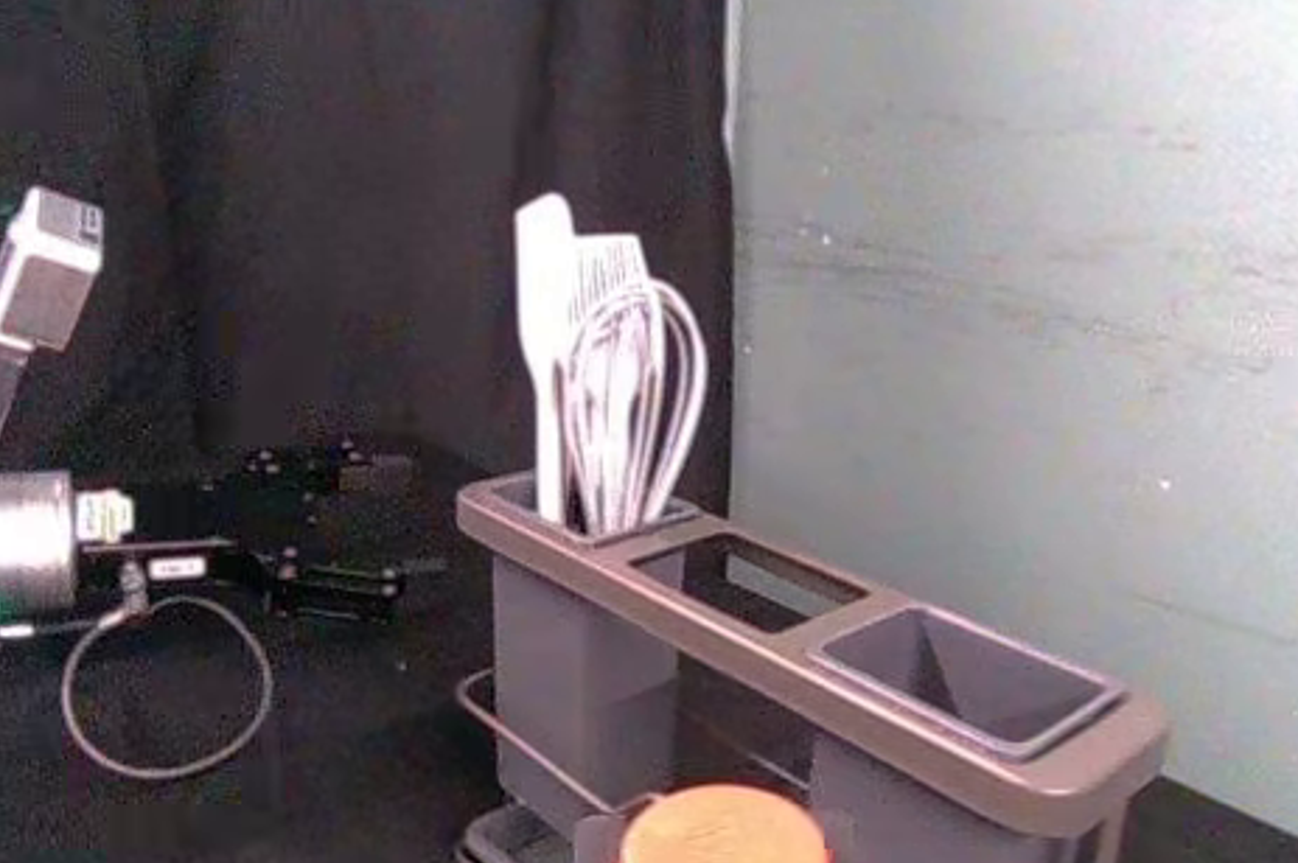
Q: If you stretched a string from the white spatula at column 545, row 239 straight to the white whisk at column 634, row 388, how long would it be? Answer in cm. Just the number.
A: 6.5
